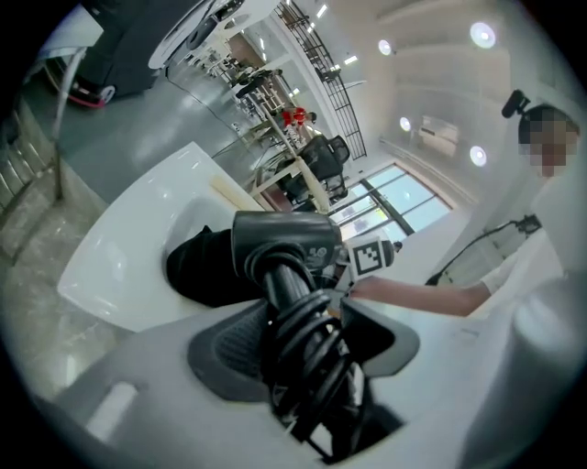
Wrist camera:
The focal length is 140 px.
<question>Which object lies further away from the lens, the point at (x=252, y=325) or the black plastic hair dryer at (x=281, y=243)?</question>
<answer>The black plastic hair dryer at (x=281, y=243).</answer>
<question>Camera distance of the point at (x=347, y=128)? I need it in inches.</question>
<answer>183.6 in.</answer>
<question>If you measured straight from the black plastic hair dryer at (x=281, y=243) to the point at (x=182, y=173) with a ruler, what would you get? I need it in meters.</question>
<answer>0.283 m.</answer>
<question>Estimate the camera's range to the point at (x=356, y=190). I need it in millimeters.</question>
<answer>5456 mm.</answer>
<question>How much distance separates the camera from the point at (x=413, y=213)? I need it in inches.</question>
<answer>151.7 in.</answer>
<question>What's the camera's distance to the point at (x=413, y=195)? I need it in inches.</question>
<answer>161.2 in.</answer>
